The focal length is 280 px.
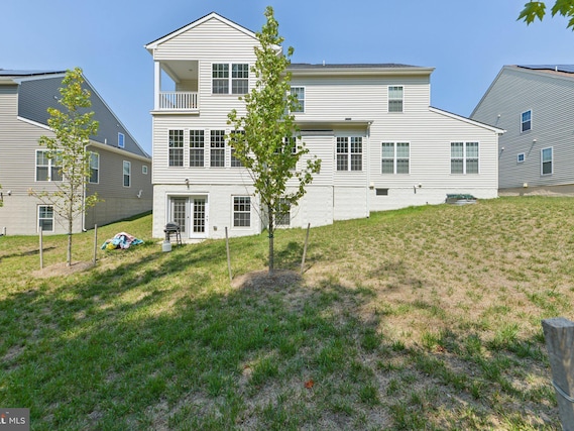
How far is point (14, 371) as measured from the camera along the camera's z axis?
11.8 ft

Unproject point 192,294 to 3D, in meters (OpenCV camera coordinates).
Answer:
(-2.09, 1.73, 6.24)

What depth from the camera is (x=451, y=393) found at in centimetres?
286

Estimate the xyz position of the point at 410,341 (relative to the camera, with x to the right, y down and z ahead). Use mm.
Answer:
(1655, 1695, 3861)

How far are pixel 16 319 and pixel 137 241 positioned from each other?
7.09 m

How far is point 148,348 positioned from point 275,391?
2.04m

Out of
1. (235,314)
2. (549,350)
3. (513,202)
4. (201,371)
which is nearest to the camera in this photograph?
(549,350)

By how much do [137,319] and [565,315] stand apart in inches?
271

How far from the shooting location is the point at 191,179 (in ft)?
46.2

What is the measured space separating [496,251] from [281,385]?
7536mm

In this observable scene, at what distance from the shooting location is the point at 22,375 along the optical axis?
11.5 feet

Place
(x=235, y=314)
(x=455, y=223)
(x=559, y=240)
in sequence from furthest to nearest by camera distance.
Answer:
(x=455, y=223) → (x=559, y=240) → (x=235, y=314)

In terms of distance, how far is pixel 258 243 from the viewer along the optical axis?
11.3 m

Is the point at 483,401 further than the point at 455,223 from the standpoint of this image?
No

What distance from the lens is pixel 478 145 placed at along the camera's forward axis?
1738 cm

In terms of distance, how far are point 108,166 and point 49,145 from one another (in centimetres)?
1191

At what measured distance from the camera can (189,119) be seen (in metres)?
14.1

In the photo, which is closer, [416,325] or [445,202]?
[416,325]

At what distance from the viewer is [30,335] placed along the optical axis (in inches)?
187

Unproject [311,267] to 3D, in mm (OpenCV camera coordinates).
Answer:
(646, 1404, 7653)

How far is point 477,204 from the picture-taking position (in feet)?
50.5

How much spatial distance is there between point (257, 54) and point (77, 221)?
16.6m

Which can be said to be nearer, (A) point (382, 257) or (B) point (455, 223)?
(A) point (382, 257)
